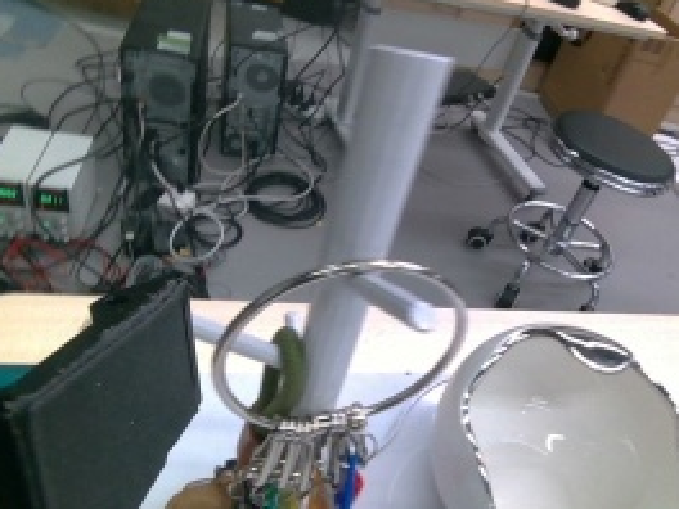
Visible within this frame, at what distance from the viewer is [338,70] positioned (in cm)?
229.4

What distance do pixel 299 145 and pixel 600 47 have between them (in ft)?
4.246

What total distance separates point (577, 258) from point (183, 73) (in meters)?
1.203

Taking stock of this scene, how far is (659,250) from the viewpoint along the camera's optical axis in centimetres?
183.1

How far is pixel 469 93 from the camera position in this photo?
233.5 cm

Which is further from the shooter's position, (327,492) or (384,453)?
(384,453)

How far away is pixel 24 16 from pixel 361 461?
91.77 inches

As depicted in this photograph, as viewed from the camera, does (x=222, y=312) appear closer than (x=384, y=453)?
No

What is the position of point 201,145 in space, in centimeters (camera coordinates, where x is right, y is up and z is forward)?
(-38.3, 30.9, 164.9)

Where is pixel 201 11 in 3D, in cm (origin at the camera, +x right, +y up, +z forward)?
(-35.4, 63.6, 152.9)

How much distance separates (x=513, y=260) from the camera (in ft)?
5.281

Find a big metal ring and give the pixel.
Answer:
(338, 340)

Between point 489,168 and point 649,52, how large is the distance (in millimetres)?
727

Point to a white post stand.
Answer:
[376, 181]

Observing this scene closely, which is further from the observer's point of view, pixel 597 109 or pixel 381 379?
pixel 597 109

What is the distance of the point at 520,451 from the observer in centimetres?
32.6

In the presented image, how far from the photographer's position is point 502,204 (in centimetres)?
182.8

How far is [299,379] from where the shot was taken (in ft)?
0.679

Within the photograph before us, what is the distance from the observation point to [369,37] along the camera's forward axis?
1.659m
